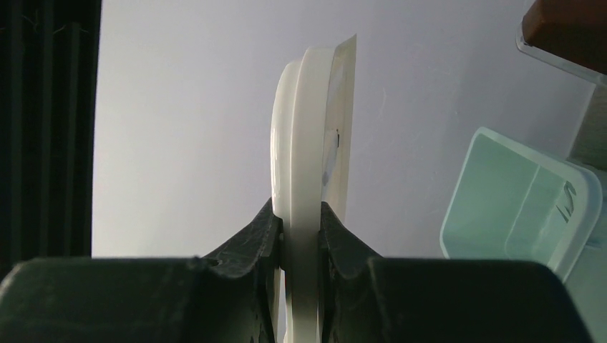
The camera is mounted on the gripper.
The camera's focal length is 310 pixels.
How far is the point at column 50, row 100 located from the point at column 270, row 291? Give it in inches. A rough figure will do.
80

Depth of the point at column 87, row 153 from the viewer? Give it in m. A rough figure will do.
1.74

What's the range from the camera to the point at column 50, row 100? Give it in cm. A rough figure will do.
159

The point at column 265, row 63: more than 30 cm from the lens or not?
Yes.

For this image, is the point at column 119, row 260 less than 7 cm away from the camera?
Yes.

